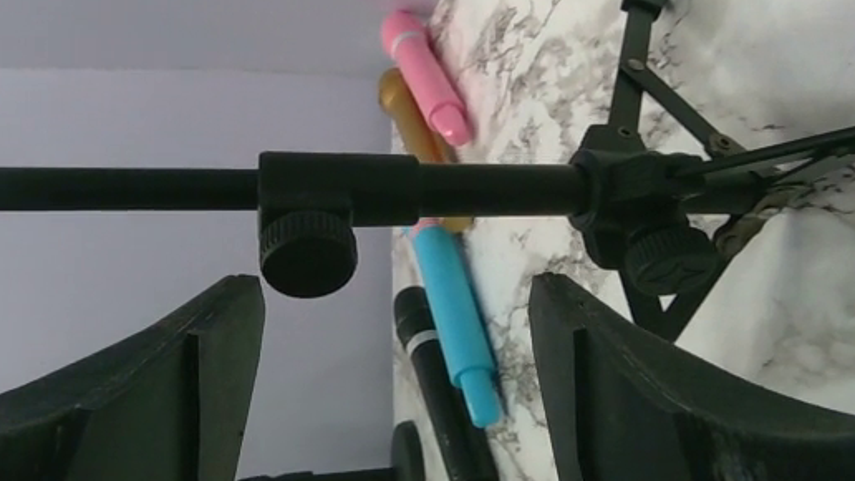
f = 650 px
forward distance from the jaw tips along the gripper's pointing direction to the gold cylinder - 324mm
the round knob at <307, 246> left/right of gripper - Left
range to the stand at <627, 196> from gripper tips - 64mm
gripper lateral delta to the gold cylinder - Right: 7mm
